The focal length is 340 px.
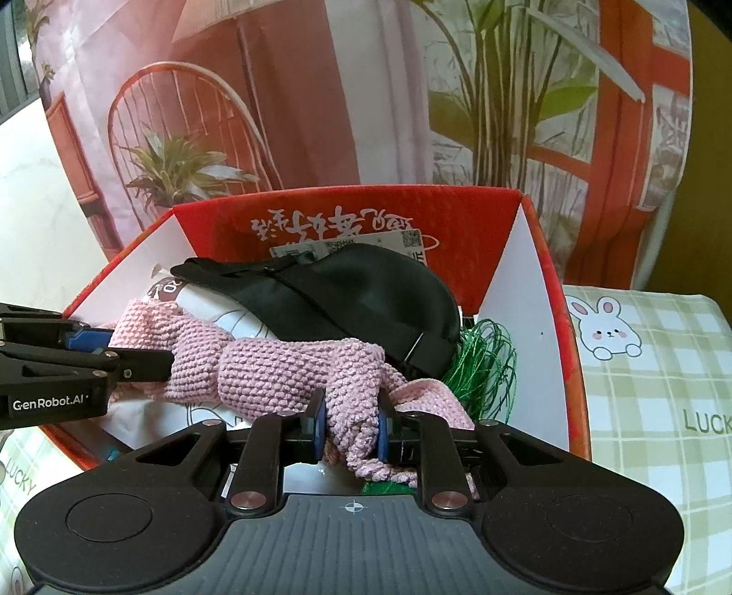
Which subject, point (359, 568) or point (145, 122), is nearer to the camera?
point (359, 568)

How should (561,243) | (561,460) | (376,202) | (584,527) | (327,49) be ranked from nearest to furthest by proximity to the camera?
(584,527) → (561,460) → (376,202) → (327,49) → (561,243)

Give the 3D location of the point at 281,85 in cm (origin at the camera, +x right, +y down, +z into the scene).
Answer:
(-8.2, -28.2, 33.4)

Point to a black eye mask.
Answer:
(357,293)

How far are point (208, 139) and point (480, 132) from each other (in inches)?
14.38

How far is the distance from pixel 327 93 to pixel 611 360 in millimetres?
407

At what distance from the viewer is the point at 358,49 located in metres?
0.286

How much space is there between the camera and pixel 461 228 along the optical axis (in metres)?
0.228

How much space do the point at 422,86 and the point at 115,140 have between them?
57.5cm

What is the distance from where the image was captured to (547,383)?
0.369 ft

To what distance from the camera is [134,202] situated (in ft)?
1.920

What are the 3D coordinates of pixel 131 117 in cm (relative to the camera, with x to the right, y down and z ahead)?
(-38.2, -35.3, 42.7)

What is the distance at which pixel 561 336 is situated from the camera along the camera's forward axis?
11.2 centimetres

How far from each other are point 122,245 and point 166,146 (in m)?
0.424

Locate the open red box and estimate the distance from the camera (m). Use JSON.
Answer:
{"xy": [458, 206], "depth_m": 0.218}

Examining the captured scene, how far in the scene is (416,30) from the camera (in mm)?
255

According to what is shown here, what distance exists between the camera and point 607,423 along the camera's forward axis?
196 millimetres

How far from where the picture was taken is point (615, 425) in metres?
0.193

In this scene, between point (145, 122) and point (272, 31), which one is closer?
point (272, 31)

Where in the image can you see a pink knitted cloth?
(275, 370)
